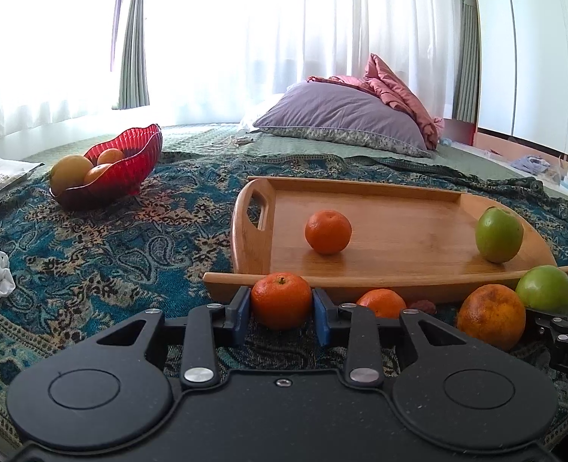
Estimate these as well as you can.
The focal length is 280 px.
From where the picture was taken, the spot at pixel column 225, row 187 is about 43 cm away.
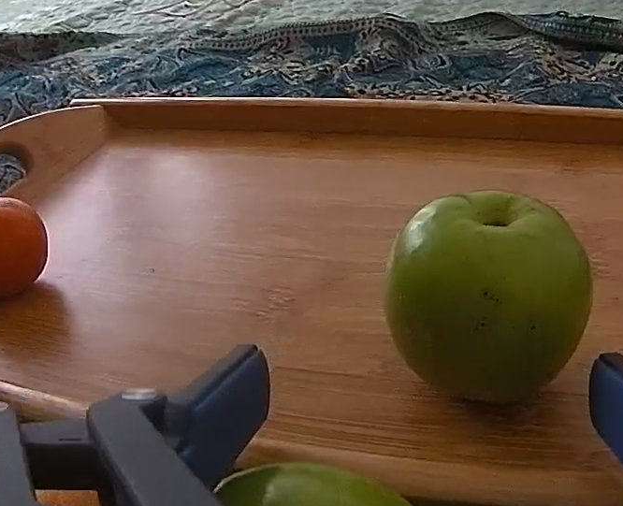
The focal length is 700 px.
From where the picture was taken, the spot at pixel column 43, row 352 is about 24 cm away.
